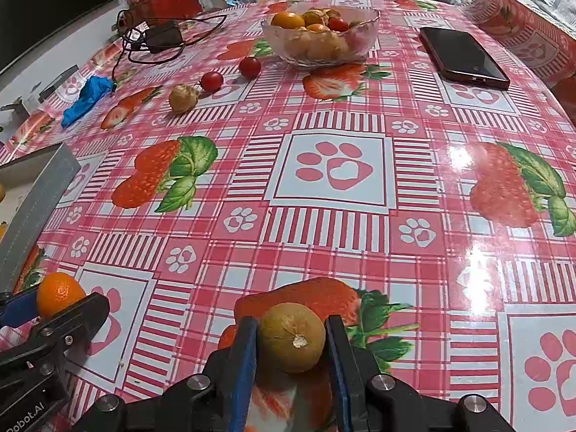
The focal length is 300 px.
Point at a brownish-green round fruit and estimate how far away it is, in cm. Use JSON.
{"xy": [292, 335], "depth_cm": 10.0}
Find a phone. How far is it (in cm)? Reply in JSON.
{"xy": [459, 57], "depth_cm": 23.8}
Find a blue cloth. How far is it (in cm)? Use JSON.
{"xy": [97, 86], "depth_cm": 34.8}
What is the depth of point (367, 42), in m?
0.240
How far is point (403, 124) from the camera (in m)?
0.198
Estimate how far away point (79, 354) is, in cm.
13.7
